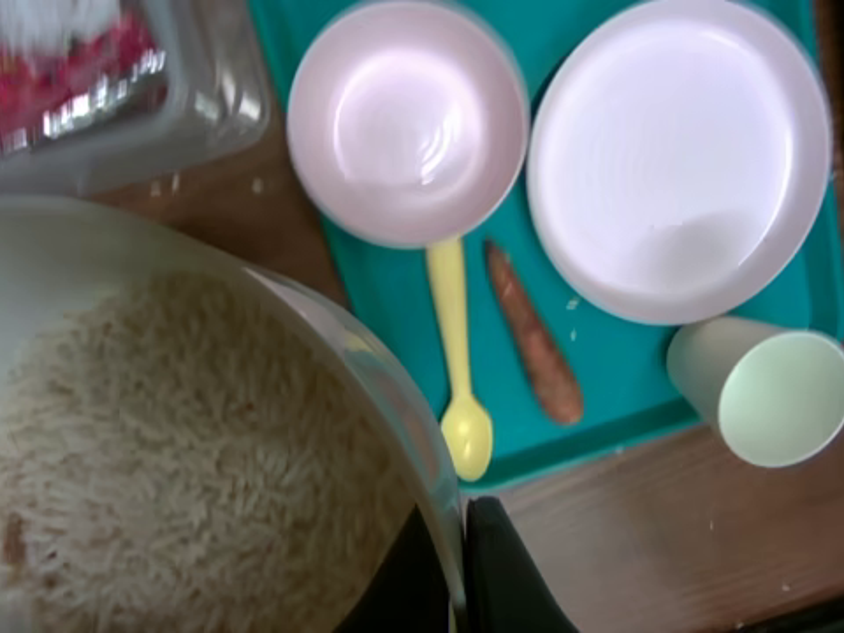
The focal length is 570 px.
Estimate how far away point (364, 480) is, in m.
0.112
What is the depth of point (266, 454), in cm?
11.6
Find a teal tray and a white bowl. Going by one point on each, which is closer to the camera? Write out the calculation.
Teal tray: pixel (639, 410), depth ~ 38.8 cm
White bowl: pixel (408, 123), depth ~ 31.7 cm
Comparison: 31.7 < 38.8
Answer: white bowl
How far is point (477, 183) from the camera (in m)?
0.319
